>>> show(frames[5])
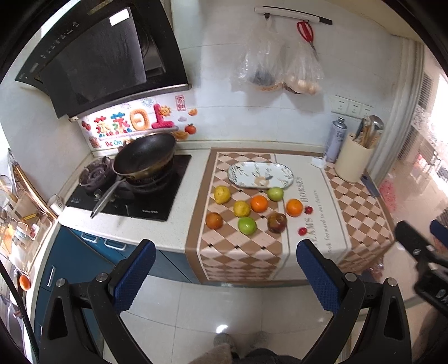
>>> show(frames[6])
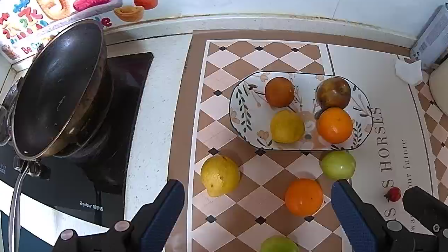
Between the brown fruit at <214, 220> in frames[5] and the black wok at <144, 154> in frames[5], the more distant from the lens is the black wok.
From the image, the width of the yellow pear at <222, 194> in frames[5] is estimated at 0.06 m.
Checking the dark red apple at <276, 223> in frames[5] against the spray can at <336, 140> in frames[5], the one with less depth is the dark red apple.
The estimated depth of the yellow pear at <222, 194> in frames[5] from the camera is 0.60 m.
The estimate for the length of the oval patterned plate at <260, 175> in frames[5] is 0.28 m.
